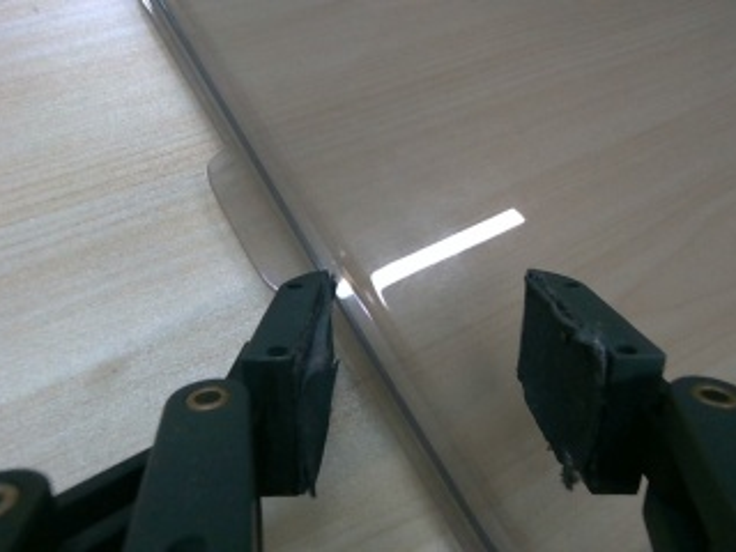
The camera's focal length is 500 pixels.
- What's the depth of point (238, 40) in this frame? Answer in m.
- roughly 0.173 m
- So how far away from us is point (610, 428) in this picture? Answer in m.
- roughly 0.071 m
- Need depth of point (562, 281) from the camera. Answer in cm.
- roughly 9.2 cm
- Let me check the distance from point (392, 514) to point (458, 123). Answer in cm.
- roughly 12.6 cm
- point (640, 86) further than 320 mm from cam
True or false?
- false
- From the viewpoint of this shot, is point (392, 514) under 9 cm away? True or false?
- false
